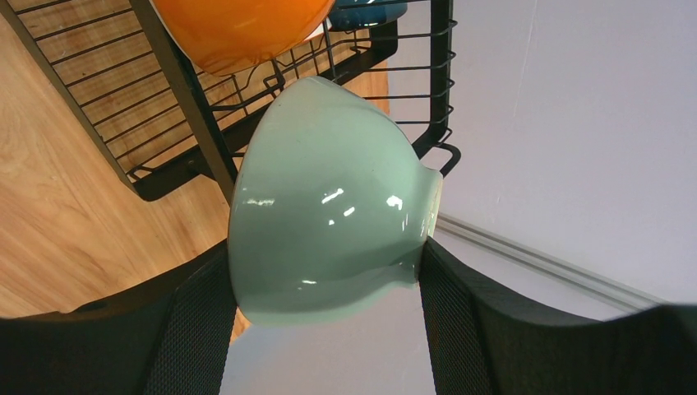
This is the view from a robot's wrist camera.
Please tell me the depth of the spot at pixel (473, 241) as seen from the camera.
(A) 36.0 centimetres (B) 149.6 centimetres (C) 73.4 centimetres
Answer: (C)
What's the distance from my viewpoint to the spot at pixel (39, 170)?
(A) 18.9 centimetres (B) 48.5 centimetres (C) 30.3 centimetres (D) 11.8 centimetres
Answer: (C)
Give the 3D distance separating the spot at pixel (649, 63) and the spot at pixel (237, 20).
(A) 51.0 centimetres (B) 99.9 centimetres (C) 26.1 centimetres (D) 13.3 centimetres
Answer: (A)
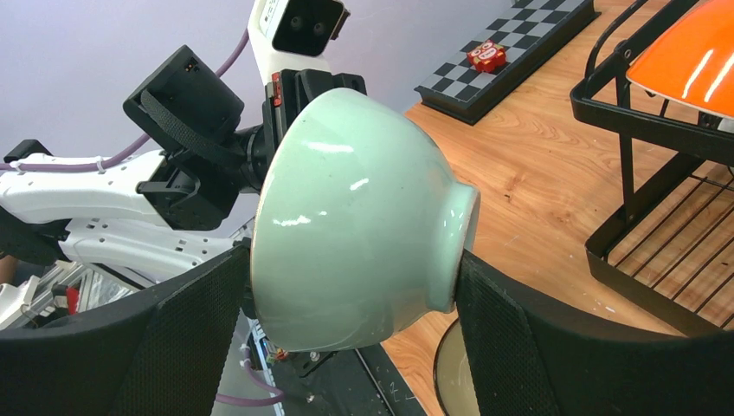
Please tell me the depth of the spot at pixel (194, 18) as seen from the camera.
(A) 58.7 centimetres (B) 32.6 centimetres (C) 105.8 centimetres
Answer: (A)
What's the distance from my viewpoint to the spot at pixel (497, 179)?
(A) 112.2 centimetres (B) 231.3 centimetres (C) 54.5 centimetres
Answer: (C)
Give the 3D distance separating the spot at pixel (144, 74) and the spot at pixel (637, 217).
(A) 146.0 centimetres (B) 101.6 centimetres (C) 209.8 centimetres (D) 70.7 centimetres
Answer: (D)
